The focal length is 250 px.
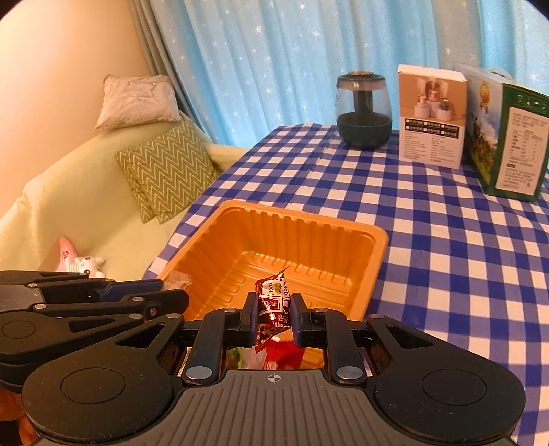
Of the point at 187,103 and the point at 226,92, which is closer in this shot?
the point at 226,92

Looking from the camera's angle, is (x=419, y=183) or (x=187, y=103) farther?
(x=187, y=103)

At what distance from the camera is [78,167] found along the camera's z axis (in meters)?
0.905

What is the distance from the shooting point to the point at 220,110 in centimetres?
117.2

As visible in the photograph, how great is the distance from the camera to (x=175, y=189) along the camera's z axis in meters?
1.091

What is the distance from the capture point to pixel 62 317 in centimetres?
8.2

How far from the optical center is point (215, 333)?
0.255 ft

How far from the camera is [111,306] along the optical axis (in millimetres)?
110

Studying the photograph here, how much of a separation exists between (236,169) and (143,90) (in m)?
0.975

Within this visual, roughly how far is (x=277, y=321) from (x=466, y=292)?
0.814 ft

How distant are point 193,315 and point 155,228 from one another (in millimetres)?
904

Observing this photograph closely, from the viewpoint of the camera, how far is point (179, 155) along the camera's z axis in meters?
1.090

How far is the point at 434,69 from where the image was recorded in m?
0.338

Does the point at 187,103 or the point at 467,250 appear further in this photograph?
the point at 187,103

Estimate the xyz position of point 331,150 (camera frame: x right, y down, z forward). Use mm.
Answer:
(128, -194, 539)

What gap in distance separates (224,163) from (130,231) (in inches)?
22.10

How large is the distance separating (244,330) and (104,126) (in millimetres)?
1314

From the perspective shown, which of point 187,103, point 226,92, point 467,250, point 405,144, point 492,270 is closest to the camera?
point 492,270

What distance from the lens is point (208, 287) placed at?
1.032 ft

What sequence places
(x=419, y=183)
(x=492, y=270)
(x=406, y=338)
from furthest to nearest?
(x=419, y=183)
(x=492, y=270)
(x=406, y=338)

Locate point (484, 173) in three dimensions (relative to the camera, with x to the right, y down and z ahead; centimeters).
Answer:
(37.8, -11.5, 33.5)

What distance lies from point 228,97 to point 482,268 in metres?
1.203

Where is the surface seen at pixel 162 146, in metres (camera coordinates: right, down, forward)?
(-0.513, -0.417, 1.049)
